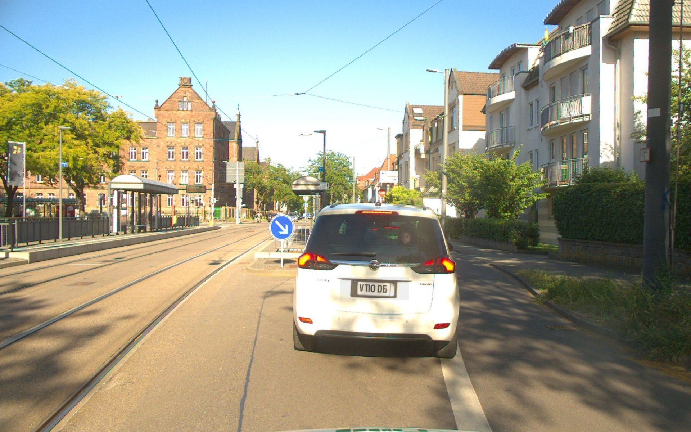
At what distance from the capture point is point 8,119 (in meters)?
51.4

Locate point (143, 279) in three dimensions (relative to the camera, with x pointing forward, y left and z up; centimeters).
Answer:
(1345, 480, -149)

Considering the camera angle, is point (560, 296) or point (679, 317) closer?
point (679, 317)

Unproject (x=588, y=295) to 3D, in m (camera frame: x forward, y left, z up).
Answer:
(10.18, -4.16, -1.38)

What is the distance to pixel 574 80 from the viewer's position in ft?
90.5

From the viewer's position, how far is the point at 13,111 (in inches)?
1988

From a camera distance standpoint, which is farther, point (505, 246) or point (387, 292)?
point (505, 246)

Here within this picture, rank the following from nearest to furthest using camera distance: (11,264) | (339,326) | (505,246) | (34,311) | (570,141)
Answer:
(339,326) < (34,311) < (11,264) < (505,246) < (570,141)

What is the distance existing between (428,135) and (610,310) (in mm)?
56452

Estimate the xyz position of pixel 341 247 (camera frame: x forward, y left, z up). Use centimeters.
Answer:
(592, 10, -34)

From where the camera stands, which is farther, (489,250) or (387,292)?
(489,250)

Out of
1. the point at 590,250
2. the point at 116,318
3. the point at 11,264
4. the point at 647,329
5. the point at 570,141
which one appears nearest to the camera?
the point at 647,329

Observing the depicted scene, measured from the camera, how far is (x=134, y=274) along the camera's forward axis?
1452cm

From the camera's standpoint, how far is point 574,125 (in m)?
27.4

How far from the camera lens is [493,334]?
25.4ft

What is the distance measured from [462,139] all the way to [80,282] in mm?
40858

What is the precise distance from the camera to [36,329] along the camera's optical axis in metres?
7.71

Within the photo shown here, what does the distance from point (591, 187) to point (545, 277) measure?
209 inches

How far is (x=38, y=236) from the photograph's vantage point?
2237 centimetres

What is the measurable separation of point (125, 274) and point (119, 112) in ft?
149

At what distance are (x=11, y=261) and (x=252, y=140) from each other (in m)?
19.1

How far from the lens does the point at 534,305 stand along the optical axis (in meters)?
10.6

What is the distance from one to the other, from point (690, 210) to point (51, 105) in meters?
52.1
